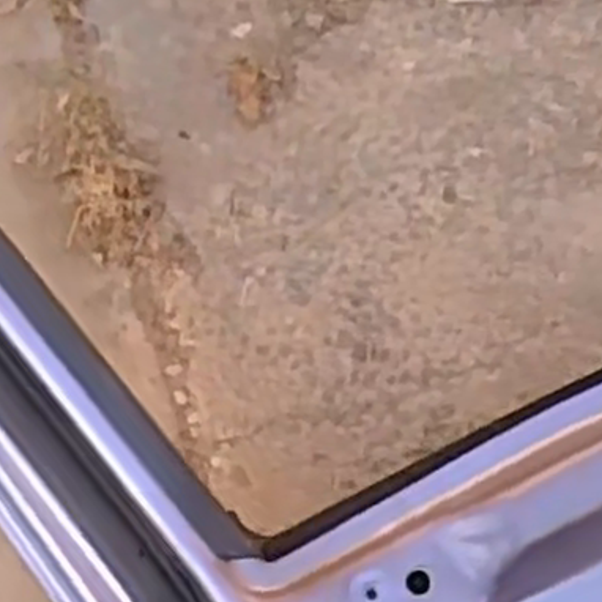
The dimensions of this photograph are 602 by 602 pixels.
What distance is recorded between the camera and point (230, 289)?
785mm

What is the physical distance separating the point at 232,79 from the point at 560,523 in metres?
0.42

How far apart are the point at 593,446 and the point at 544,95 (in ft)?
1.12

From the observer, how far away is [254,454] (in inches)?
29.23

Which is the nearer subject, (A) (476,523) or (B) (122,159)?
(A) (476,523)

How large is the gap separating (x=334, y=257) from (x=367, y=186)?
59 mm

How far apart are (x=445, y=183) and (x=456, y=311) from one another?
97 mm

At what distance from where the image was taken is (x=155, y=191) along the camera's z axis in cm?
81.2

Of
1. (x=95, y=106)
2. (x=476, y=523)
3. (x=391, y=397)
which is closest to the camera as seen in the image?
(x=476, y=523)

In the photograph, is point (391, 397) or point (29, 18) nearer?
point (391, 397)

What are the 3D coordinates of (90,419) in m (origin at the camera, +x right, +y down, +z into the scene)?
(-0.108, 0.061, 0.595)

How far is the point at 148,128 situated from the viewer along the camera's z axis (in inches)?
32.64

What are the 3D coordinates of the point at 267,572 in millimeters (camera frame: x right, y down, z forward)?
(-17, 135, 571)

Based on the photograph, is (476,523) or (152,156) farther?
(152,156)

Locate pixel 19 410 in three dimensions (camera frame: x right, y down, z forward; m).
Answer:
(-0.147, 0.057, 0.605)

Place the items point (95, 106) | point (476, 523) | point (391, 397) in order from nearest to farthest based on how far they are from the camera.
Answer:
point (476, 523) → point (391, 397) → point (95, 106)

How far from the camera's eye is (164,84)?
84.4 cm

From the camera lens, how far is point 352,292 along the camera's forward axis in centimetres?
78.5

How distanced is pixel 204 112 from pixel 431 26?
181 mm

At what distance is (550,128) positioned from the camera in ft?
2.76

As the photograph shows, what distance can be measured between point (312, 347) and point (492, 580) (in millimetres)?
244

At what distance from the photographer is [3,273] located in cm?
61.2

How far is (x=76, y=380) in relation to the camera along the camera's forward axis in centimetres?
60.0
